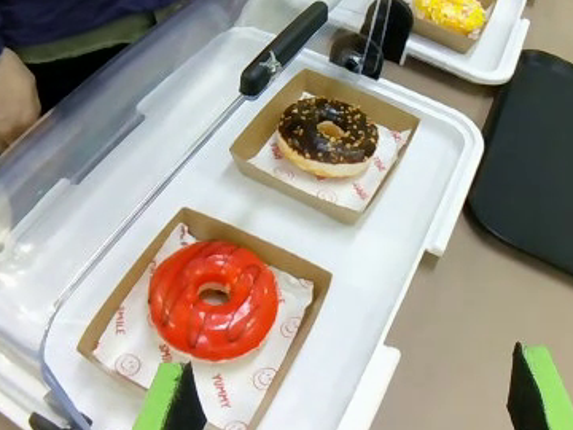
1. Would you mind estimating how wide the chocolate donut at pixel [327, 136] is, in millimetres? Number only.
89
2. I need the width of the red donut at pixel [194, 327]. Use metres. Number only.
0.091
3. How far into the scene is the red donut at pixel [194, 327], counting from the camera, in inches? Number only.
14.9
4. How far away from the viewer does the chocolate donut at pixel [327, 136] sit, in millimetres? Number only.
525
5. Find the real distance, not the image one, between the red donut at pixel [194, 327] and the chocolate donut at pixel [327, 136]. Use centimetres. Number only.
22.5
